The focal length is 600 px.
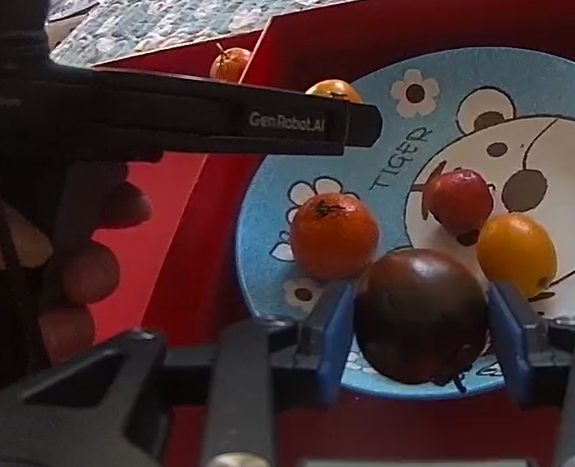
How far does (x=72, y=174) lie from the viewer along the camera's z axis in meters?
0.17

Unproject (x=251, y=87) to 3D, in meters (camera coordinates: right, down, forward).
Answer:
(-0.011, -0.040, 0.167)

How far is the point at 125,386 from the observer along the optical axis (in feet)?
0.26

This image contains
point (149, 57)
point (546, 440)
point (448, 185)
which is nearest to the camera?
point (546, 440)

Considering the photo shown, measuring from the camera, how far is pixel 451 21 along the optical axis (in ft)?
1.09

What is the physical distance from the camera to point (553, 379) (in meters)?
0.09

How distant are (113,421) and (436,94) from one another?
30.3 centimetres

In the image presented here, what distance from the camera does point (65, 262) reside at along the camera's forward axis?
182mm

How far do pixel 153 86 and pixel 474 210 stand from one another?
16.6 cm

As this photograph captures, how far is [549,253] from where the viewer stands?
231 mm

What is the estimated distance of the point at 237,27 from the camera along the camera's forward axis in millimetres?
531

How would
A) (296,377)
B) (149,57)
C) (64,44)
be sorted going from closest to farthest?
(296,377) < (149,57) < (64,44)

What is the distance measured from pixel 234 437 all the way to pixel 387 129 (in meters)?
0.29

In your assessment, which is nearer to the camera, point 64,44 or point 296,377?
point 296,377

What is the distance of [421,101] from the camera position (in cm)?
33.8

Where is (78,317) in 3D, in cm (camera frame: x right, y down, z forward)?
(-6.8, 2.8, 18.8)

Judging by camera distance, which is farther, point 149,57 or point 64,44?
point 64,44

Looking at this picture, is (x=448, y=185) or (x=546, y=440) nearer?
(x=546, y=440)

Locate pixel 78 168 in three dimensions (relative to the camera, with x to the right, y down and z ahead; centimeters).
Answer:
(-6.3, -1.7, 17.5)

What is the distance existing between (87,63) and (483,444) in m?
0.54

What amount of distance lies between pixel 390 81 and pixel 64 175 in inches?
8.76

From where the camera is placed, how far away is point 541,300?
24.4 cm
